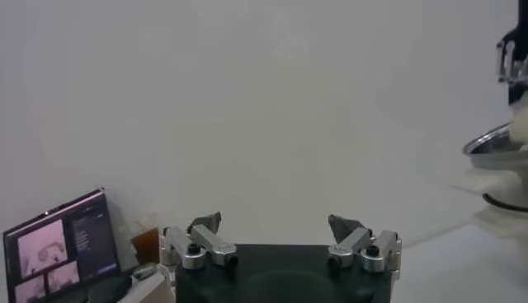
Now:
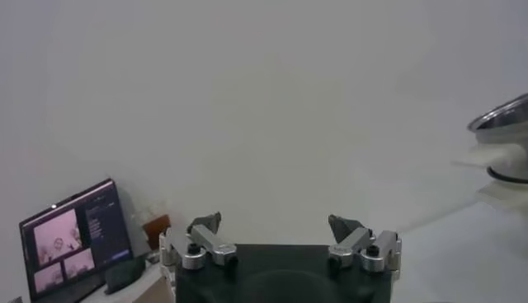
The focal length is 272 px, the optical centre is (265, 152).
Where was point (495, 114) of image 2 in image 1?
[489, 136]
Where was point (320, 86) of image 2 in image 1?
[316, 102]
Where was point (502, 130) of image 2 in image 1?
[497, 156]
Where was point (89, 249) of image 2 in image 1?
[75, 262]
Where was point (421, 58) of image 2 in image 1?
[416, 77]
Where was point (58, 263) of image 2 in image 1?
[41, 276]
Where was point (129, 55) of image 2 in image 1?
[125, 65]
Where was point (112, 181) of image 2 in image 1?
[102, 192]
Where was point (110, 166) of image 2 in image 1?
[100, 176]
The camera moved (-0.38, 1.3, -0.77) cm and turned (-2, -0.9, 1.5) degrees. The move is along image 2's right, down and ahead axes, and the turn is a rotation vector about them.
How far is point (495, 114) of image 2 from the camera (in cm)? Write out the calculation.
Match in image 1: (489, 136)
Lens distortion: small
Without the rotation = (489, 136) rotated by (2, 0.9, -1.5) degrees = (496, 120)
Parallax in y = 120 - 114 = 6 px, too small to triangulate
Estimated depth ≈ 42.1 cm
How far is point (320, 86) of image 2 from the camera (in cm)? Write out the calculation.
Match in image 1: (316, 102)
Lens distortion: small
Without the rotation = (316, 102) rotated by (2, 0.9, -1.5) degrees = (319, 91)
Parallax in y = 91 - 86 = 5 px, too small to triangulate
Estimated depth ≈ 68.5 cm
